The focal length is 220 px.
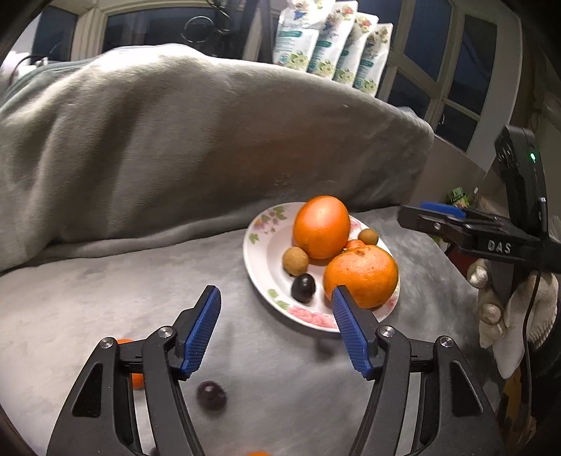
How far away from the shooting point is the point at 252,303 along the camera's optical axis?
0.195 meters

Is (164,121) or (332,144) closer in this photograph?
(164,121)

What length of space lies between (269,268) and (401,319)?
0.542 ft

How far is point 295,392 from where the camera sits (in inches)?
5.39

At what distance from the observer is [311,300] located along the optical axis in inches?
8.02

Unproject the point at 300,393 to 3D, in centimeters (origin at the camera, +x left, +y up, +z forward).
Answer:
(-1.9, -12.8, 13.7)

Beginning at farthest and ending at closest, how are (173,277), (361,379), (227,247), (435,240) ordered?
(435,240), (227,247), (173,277), (361,379)

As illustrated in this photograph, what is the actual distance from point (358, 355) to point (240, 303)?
0.467 feet

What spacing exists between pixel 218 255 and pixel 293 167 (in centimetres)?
13.5

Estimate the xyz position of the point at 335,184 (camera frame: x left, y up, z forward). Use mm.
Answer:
(-85, 70, 297)

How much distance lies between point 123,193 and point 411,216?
266mm

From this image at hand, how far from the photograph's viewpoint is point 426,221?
0.136 metres

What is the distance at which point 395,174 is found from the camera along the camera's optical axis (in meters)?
0.337

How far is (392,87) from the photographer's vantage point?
1.024 metres

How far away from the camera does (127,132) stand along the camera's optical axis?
0.141 m

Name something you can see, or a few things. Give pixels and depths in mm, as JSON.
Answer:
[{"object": "small orange fruit", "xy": [137, 380], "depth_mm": 102}, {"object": "dark grape", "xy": [303, 287], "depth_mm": 190}]

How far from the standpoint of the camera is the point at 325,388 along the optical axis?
14.1 cm

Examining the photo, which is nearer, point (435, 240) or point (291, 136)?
point (291, 136)
